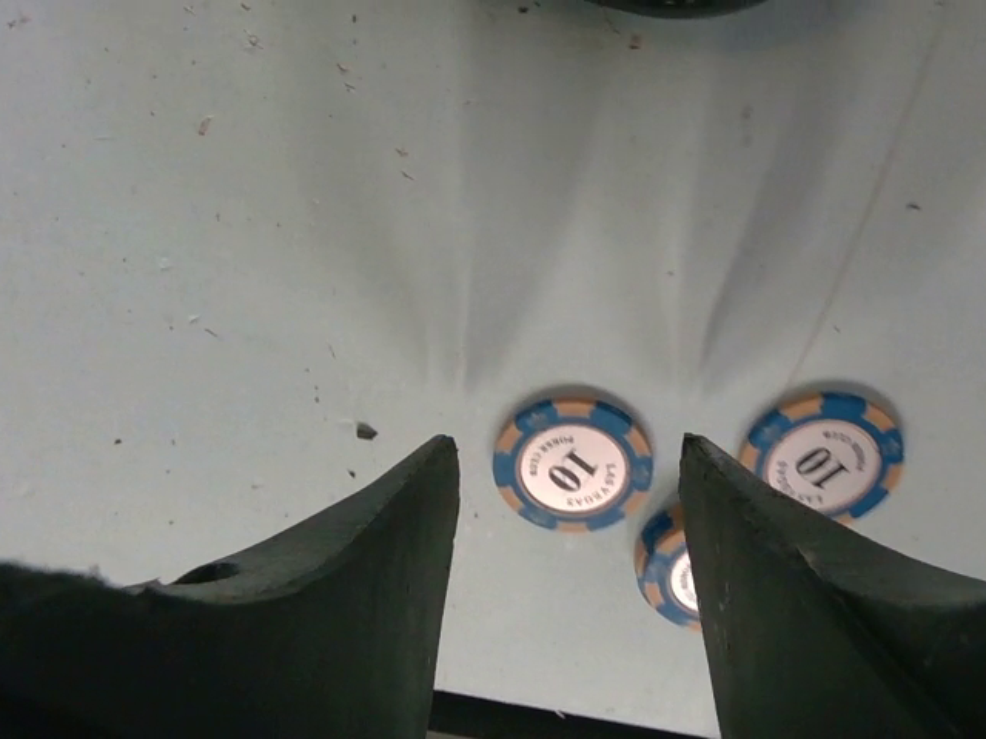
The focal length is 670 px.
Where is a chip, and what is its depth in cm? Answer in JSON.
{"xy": [572, 458], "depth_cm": 16.6}
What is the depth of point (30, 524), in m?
0.185
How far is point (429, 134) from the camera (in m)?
0.132
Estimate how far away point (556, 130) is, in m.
0.131
